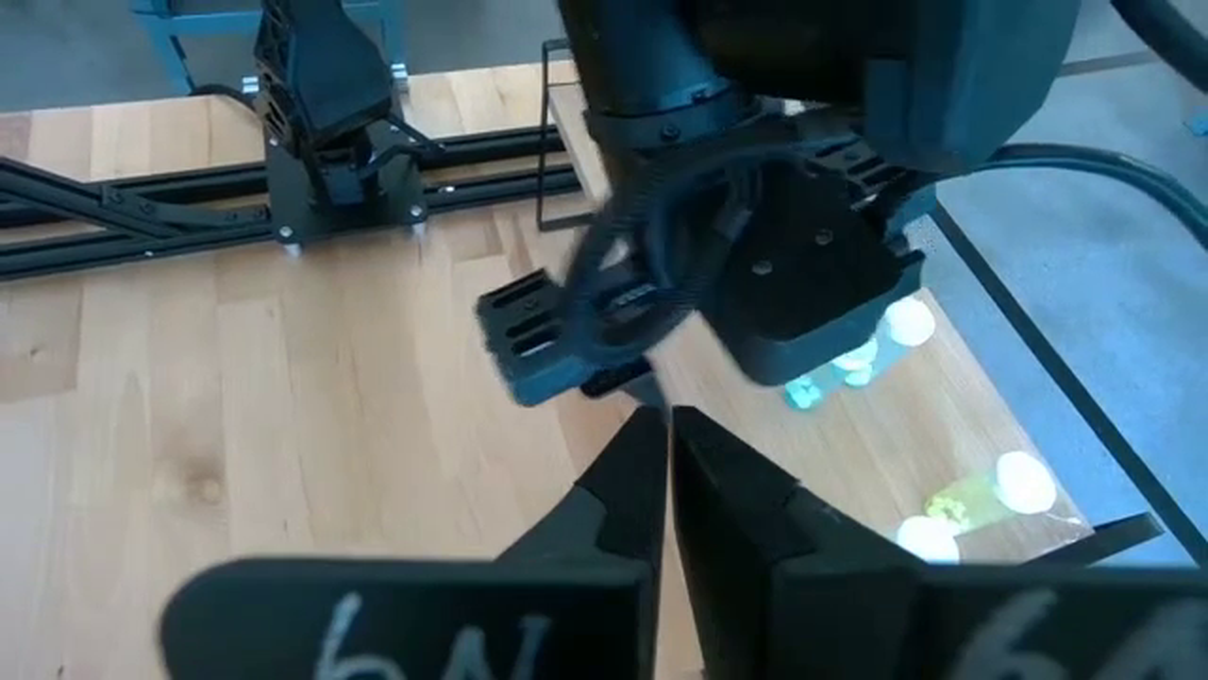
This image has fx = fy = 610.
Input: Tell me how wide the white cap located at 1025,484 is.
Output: 1.1 in
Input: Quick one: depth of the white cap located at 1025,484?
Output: 10.9 in
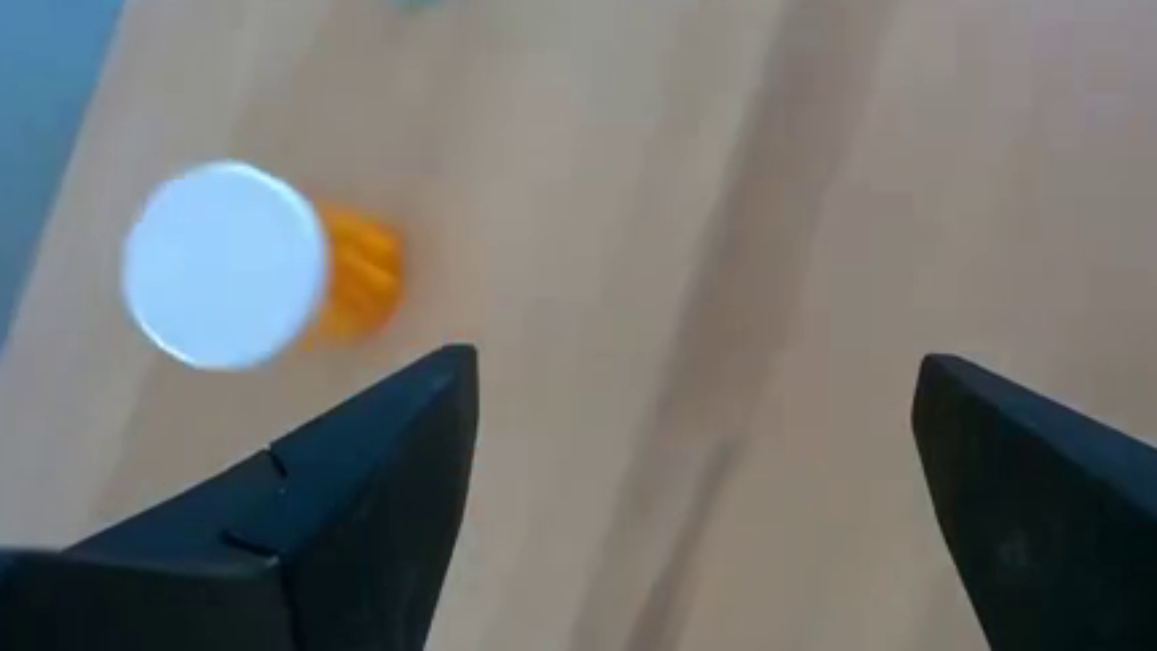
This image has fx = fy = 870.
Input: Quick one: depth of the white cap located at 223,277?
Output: 7.6 in
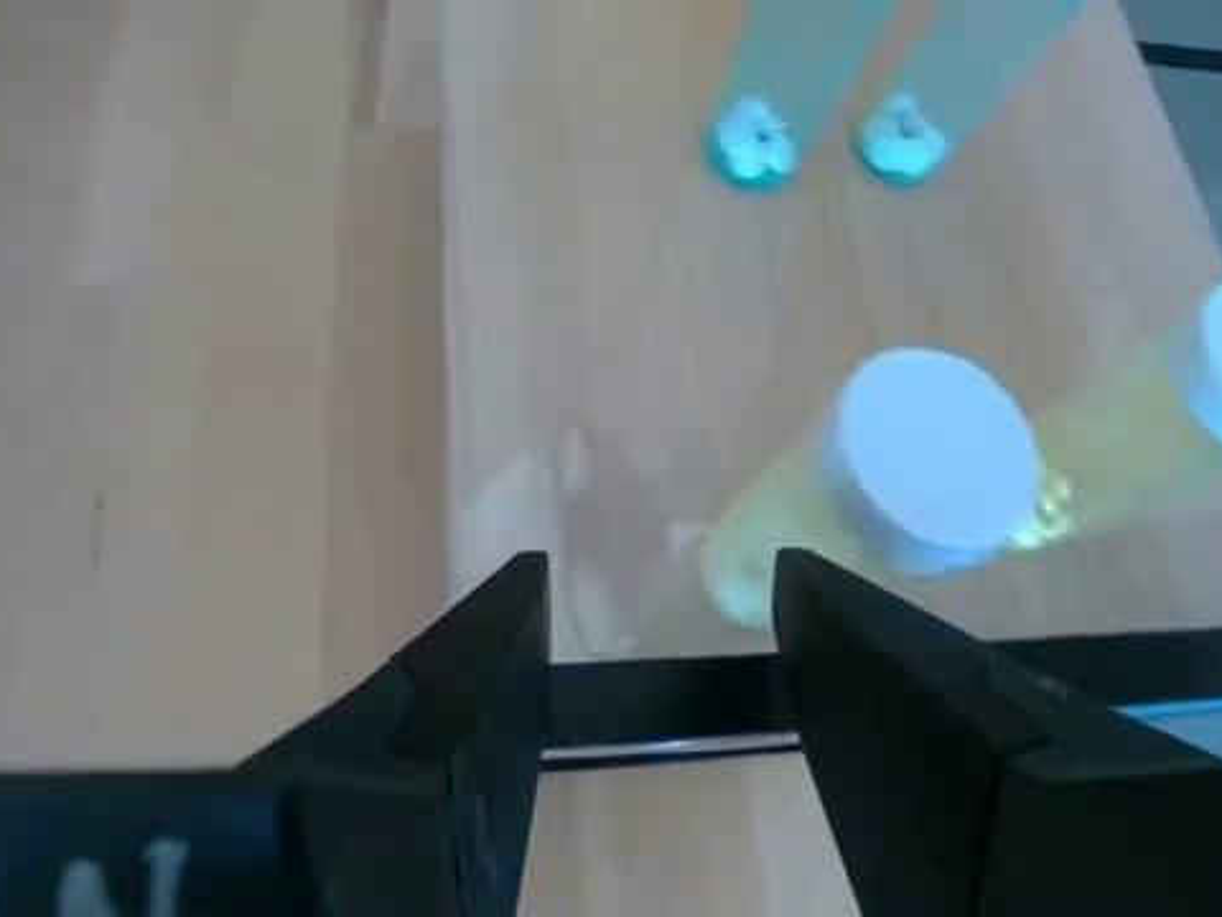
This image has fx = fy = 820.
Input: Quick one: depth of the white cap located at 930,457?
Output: 3.9 in
